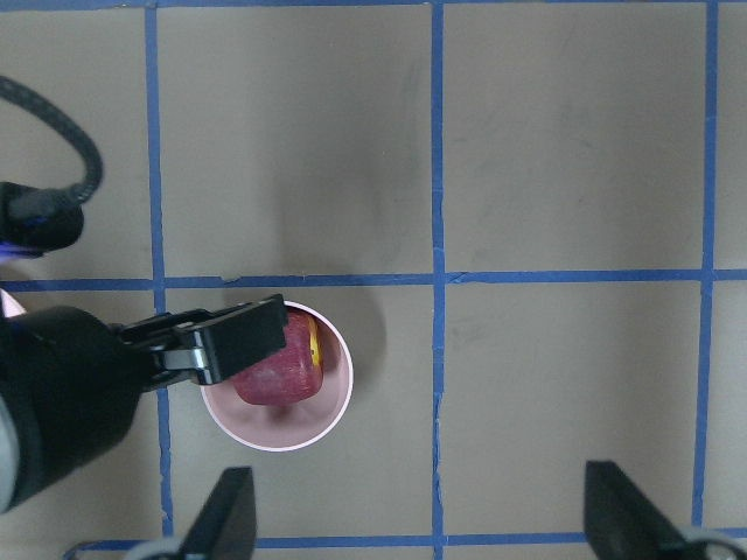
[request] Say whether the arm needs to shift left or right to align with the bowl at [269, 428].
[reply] left
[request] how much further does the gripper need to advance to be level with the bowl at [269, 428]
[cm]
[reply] about 27.1 centimeters
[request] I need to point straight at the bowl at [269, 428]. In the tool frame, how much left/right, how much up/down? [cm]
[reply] 10.1 centimeters left, then 9.0 centimeters down
